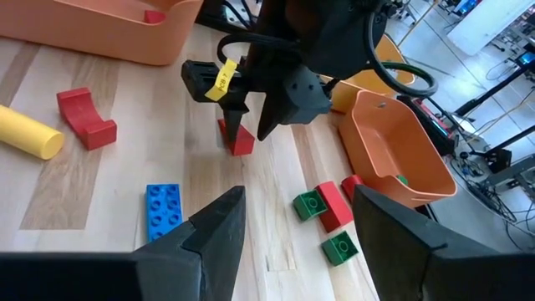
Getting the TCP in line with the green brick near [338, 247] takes 7 cm right and 17 cm down.
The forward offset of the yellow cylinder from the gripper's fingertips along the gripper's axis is 14 cm.
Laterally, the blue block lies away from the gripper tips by 12 cm left.
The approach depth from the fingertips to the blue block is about 15 cm.
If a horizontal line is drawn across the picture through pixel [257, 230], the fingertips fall above it.
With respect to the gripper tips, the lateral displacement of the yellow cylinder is 24 cm left.
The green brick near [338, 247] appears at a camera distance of 33 cm.
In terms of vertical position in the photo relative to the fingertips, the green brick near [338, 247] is further down.
